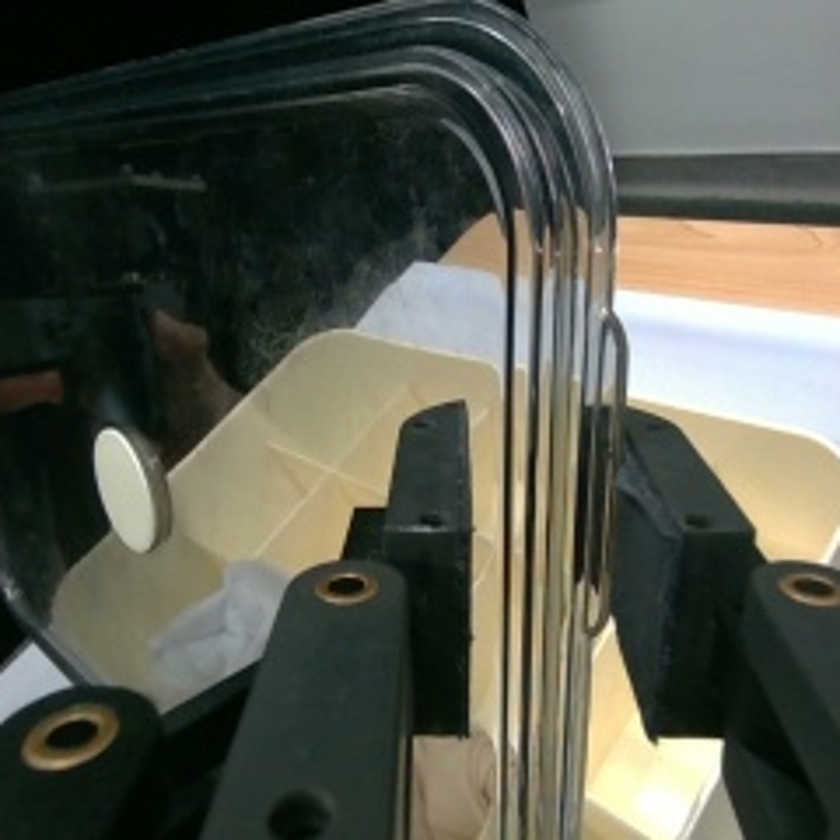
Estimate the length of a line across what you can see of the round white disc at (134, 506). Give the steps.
Actual size ≈ 4.1 cm
Endpoints: (124, 432), (140, 550)
Size in pixels = √((140 − 124)² + (550 − 432)²) = 119 px
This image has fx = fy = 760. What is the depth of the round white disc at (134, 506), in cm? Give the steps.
Depth = focal length × actual size / size in pixels = 760 × 4.1 / 119 = 26.2 cm
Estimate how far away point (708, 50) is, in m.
1.391
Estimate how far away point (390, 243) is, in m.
0.154
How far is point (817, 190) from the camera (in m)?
1.440
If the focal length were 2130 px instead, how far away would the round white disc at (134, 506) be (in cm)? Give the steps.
Depth = focal length × actual size / size in pixels = 2130 × 4.1 / 119 = 73.4 cm
